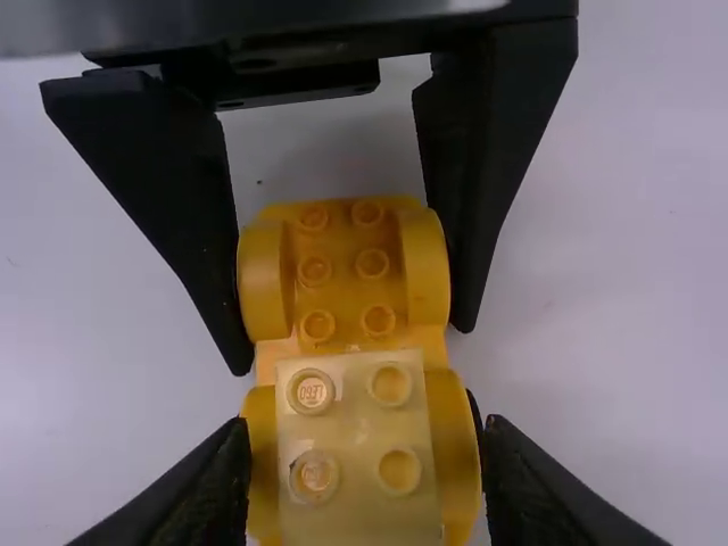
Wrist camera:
1. Along the gripper frame's vertical axis, how far is the pale-yellow studded plastic block seen at (357, 480) from where the gripper points?
Looks like 0.3 cm down.
2. How far do I shift left or right to line up with the pale-yellow studded plastic block seen at (357, 480)?
Around 0.2 cm left.
3. Tell me the distance from the camera to the pale-yellow studded plastic block seen at (357, 480).
It's about 8.9 cm away.
